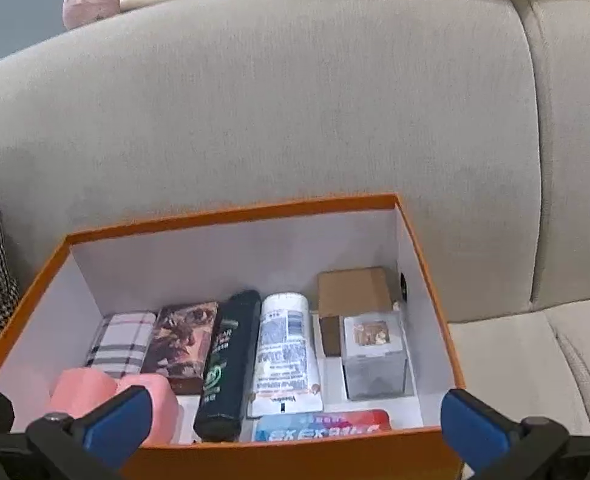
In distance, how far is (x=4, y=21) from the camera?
43.4 cm

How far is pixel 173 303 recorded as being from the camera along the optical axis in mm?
394

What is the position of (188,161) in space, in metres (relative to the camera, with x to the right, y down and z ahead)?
(-0.086, -0.065, 0.356)

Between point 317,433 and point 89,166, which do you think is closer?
point 317,433

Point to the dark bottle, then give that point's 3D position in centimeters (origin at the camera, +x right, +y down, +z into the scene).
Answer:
[229, 363], at (-4.6, 8.5, 30.3)

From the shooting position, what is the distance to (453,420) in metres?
0.10

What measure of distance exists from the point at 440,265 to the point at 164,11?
0.33 metres

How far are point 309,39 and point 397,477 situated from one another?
1.010ft

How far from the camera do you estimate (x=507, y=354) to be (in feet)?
1.09

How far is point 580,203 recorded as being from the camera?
34.4 cm

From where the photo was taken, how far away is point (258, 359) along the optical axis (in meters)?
0.32

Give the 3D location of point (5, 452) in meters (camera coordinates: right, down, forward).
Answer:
(-0.059, 0.041, 0.068)

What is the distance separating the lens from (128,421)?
0.10 meters

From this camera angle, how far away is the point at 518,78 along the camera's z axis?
32.1 centimetres

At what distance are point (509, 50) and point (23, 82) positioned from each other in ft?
1.42

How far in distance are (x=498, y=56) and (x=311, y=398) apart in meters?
0.30

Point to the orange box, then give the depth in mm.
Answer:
(294, 466), 180 mm

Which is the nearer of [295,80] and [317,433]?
[317,433]
